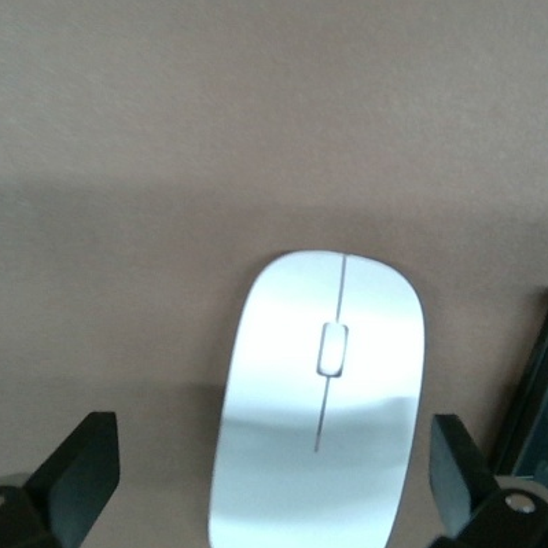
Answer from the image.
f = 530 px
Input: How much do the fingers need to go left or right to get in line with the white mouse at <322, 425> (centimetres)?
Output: 1.4 centimetres right
